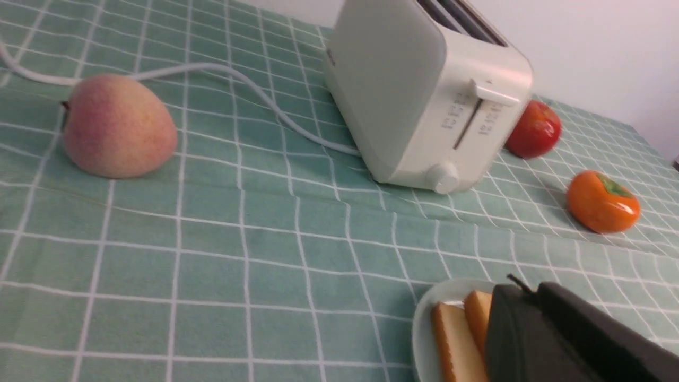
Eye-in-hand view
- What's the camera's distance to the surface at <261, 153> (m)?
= 0.465
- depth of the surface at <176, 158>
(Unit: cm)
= 40.5
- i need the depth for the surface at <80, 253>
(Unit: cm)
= 30.4
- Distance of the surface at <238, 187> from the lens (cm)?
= 41.6
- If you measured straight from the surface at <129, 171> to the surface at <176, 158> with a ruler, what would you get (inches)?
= 2.0
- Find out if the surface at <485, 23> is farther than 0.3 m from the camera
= yes
